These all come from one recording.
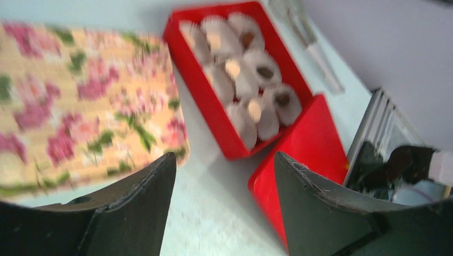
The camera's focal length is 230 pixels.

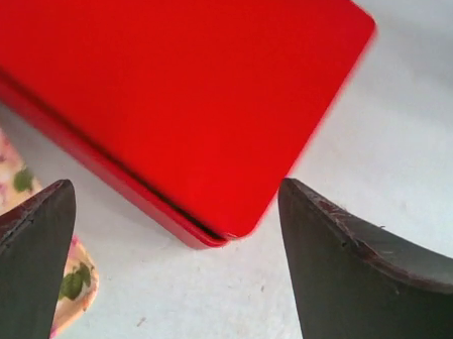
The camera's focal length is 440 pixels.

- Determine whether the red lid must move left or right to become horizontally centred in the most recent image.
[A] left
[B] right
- B
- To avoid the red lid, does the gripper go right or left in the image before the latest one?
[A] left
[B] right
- A
